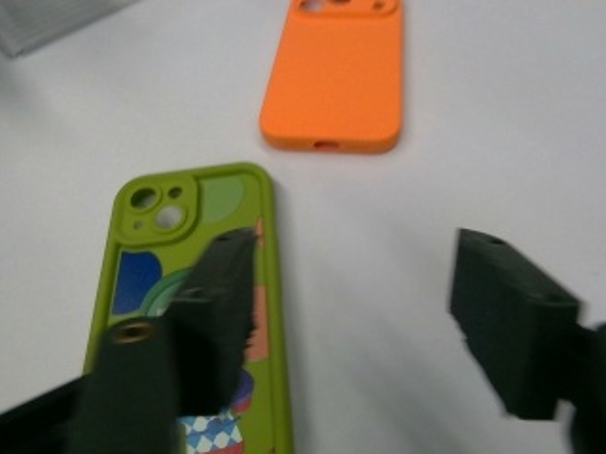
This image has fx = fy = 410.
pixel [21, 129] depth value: 25.1 cm
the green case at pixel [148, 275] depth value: 17.6 cm
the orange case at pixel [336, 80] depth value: 23.0 cm
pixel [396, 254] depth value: 18.1 cm
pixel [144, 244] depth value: 18.2 cm
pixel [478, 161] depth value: 20.3 cm
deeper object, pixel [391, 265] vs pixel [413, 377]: Pixel [391, 265]
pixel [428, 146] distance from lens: 21.2 cm
